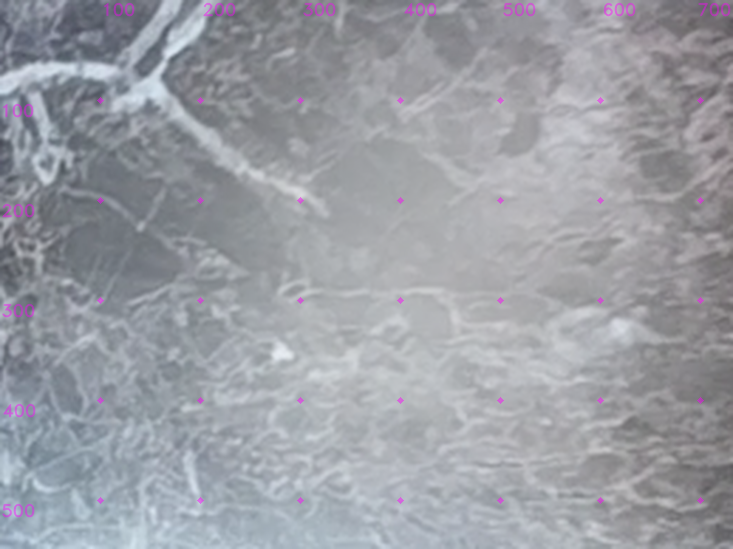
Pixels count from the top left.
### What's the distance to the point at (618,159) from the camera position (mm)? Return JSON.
{"answer_mm": 148}

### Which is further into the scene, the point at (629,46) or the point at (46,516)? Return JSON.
{"answer": "point at (46,516)"}

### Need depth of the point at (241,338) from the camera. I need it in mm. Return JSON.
{"answer_mm": 176}

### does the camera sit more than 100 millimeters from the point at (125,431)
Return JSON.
{"answer": true}

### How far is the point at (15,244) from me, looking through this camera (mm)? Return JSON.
{"answer_mm": 199}

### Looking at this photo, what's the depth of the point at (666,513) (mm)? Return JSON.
{"answer_mm": 146}

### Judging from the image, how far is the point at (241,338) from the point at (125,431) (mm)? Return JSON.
{"answer_mm": 34}

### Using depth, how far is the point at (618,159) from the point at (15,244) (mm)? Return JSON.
{"answer_mm": 126}

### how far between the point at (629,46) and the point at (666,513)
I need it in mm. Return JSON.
{"answer_mm": 73}

